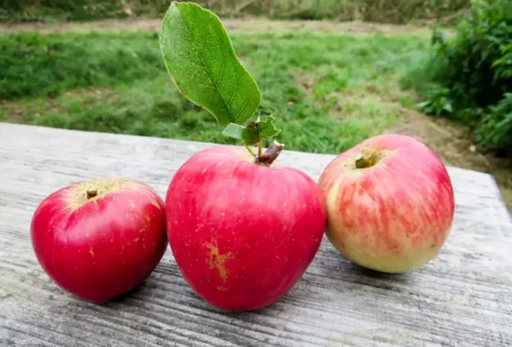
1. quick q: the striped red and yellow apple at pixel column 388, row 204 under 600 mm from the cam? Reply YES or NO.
YES
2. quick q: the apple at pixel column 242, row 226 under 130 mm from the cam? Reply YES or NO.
NO
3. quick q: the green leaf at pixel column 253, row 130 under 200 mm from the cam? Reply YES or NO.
NO
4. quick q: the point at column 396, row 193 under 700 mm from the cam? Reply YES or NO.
YES
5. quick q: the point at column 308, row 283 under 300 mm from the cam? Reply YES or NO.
NO
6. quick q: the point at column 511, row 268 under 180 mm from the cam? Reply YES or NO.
NO
